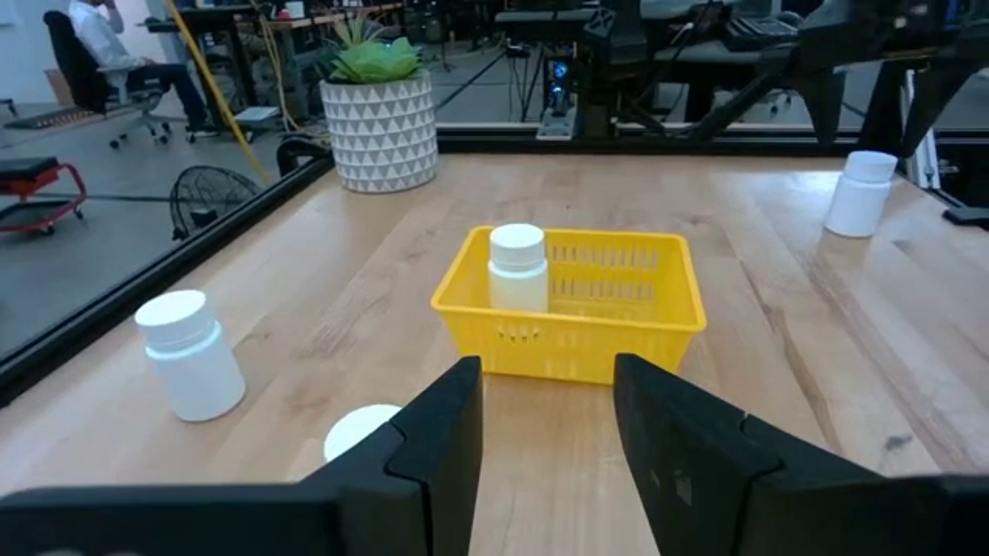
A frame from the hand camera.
Robot, how far forward along the gripper's axis is the bottle located at [518, 269] from your fingertips?
Options: 192 millimeters | 93 millimeters
192 millimeters

